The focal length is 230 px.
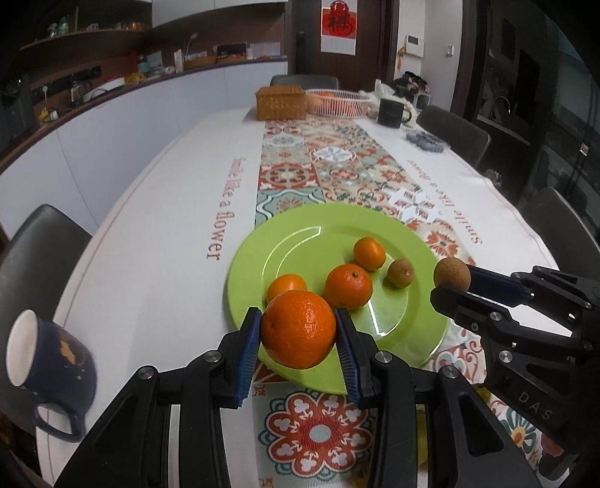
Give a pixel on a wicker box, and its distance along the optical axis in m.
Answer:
(279, 102), 0.600 m

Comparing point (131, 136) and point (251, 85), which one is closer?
point (131, 136)

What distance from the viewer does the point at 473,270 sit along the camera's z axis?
4.71 inches

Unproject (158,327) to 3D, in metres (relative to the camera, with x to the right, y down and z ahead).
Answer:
(-0.136, 0.071, 0.189)

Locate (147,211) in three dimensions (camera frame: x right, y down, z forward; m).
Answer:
(-0.246, -0.071, 0.318)

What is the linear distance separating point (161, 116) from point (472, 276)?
1.760 meters

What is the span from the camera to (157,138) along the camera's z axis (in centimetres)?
116.8

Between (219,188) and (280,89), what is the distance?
0.533 meters

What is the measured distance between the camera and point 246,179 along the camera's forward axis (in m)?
0.372

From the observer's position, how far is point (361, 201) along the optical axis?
1.079 ft

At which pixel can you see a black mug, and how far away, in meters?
(390, 112), 0.613 meters

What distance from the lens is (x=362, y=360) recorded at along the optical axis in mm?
77

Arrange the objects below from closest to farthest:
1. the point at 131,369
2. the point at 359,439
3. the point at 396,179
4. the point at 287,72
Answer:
the point at 359,439
the point at 131,369
the point at 396,179
the point at 287,72

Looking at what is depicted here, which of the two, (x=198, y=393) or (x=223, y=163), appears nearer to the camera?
(x=198, y=393)

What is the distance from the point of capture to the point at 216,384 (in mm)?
67

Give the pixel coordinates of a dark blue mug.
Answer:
[45,351]

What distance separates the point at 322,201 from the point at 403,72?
7.032ft

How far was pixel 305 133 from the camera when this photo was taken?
1.785 ft

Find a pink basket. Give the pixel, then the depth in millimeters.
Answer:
(336,101), 624 millimeters

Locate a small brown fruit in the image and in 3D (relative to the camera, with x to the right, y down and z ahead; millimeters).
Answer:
(400, 273), at (100, 18, 207)

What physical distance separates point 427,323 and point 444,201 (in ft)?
0.892

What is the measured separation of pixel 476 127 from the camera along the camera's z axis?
1.581 feet

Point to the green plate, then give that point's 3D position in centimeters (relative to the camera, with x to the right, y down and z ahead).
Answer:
[296,240], at (-0.1, -1.6, 25.5)
